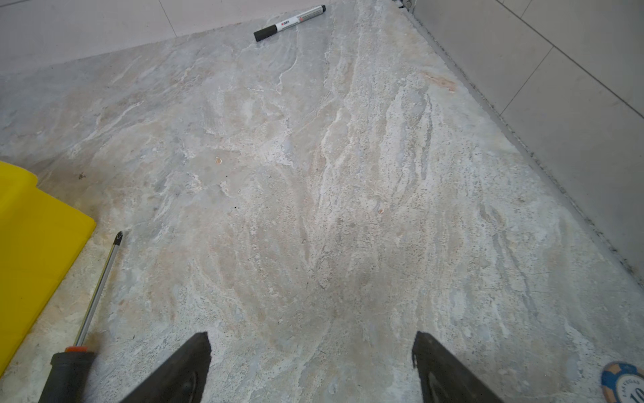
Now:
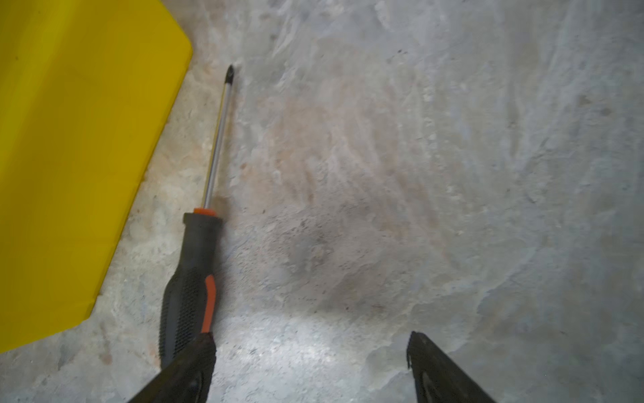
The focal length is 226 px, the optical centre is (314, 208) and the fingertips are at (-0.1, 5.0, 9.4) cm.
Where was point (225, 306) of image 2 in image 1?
out of view
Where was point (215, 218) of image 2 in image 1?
[84, 353]
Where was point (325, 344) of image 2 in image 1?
out of view
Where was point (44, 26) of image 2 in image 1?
out of view
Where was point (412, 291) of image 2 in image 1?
[250, 380]
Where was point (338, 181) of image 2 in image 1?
[194, 299]
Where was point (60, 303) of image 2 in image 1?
out of view
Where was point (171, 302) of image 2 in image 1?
out of view
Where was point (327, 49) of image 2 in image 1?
[190, 211]
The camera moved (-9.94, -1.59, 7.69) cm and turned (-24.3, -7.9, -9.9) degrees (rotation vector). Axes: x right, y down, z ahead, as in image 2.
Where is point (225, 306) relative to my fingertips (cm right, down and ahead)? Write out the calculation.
In image 1: out of view, so can't triangulate
Estimated depth ≈ 16.1 cm
Right of the camera ≈ -6.3 cm
Down from the camera ≈ 6.5 cm
Offset = (right, down, depth) − fingertips = (-6.3, 6.5, 16.1) − (-0.1, 5.0, 9.4) = (-6.2, 1.5, 6.7) cm
Between the fingers? no
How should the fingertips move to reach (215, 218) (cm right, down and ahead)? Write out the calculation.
In image 1: (84, 353)
Lens distortion: small
Without the rotation = (84, 353) rotated by (24.3, 7.9, 9.9) degrees = (152, 205)
Disparity in x = 152 − 215 = -63 px
Pixels from centre = 152 − 314 = -162 px
Depth = (focal length × move right − pixels from centre × move ahead) / disparity = (226 × (-9.94) − (-162) × 7.69) / (-63) = (-2246.44 − (-1245.78)) / (-63) = -1000.66 / (-63) = 15.9 cm
Right of the camera = (x − centre x) × depth / focal length = (215 − 314) × 15.9 / 226 = -7.0 cm
Down from the camera = (y − centre y) × depth / focal length = (218 − 208) × 15.9 / 226 = 0.7 cm
Offset = (right, down, depth) − fingertips = (-7.0, 0.7, 15.9) − (-0.1, 5.0, 9.4) = (-6.9, -4.3, 6.5) cm
Between the fingers? no
